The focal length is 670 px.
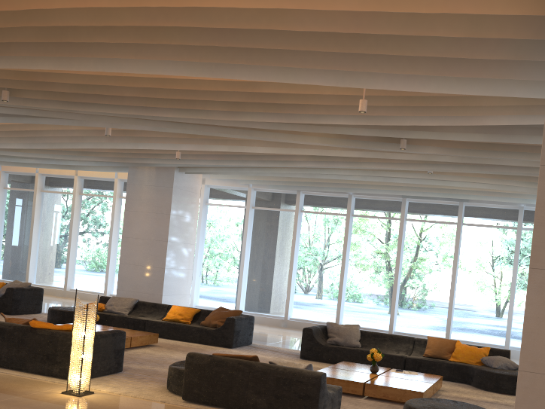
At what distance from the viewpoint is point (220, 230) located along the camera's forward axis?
18169mm

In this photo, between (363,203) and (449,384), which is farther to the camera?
(363,203)

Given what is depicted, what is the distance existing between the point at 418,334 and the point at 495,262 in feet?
8.24

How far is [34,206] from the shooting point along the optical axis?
2042 centimetres

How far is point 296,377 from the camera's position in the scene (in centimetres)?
709

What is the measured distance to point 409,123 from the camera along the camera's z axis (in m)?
7.97

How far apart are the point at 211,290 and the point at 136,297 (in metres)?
2.72

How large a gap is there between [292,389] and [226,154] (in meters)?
7.14

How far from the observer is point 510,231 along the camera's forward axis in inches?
596

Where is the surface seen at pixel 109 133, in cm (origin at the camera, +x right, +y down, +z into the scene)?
(-268, -115, 1157)

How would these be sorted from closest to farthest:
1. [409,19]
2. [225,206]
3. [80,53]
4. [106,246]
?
[409,19] < [80,53] < [225,206] < [106,246]

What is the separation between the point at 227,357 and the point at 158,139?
578 cm

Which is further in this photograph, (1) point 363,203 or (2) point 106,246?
(2) point 106,246

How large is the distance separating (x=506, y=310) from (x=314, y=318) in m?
4.79

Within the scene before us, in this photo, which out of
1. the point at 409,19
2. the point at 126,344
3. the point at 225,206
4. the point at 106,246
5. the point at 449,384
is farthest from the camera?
the point at 106,246

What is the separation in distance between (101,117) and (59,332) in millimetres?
3419

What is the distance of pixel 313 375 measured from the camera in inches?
277

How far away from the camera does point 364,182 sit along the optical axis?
51.0 feet

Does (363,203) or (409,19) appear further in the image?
(363,203)

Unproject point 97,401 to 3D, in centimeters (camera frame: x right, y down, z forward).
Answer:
(-193, 217, 742)

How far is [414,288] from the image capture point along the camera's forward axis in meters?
15.9

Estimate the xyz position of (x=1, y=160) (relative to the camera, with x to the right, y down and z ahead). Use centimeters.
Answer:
(-690, -107, 1805)

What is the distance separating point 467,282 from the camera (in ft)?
50.6
